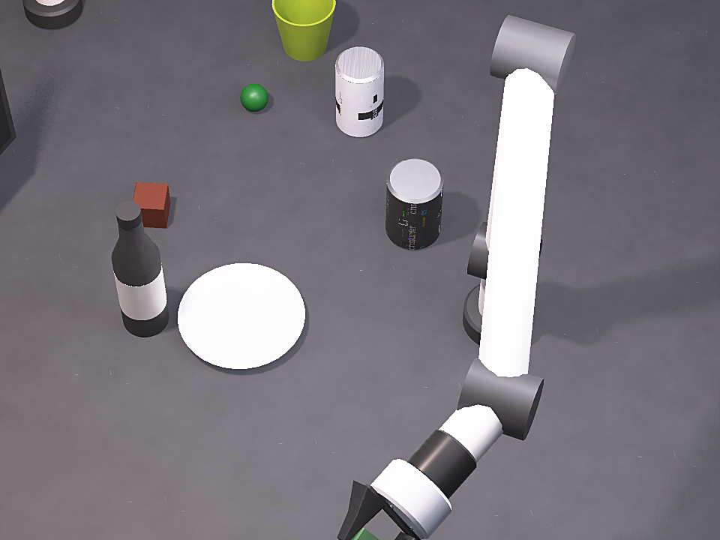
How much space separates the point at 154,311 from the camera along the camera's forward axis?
2294 mm

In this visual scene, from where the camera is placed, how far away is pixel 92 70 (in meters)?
2.599

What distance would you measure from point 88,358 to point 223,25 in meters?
0.596

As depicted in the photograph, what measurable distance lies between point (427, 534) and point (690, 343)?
2.031 ft

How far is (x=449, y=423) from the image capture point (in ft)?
6.205

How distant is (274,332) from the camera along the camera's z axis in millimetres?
2334

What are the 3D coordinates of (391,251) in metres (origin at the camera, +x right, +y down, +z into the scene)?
(0.042, -0.025, 2.414)

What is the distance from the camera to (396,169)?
2355mm

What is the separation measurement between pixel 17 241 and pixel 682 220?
2.940 ft

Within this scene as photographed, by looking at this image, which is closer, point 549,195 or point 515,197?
point 515,197

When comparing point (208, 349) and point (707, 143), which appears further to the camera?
point (707, 143)

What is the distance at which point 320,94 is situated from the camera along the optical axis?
2.573 m

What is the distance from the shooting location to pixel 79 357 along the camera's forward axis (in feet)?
7.598

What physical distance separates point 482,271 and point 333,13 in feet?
1.755

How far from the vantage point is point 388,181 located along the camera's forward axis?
2.346 meters

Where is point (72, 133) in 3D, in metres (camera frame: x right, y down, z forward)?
(-0.402, -0.190, 2.530)
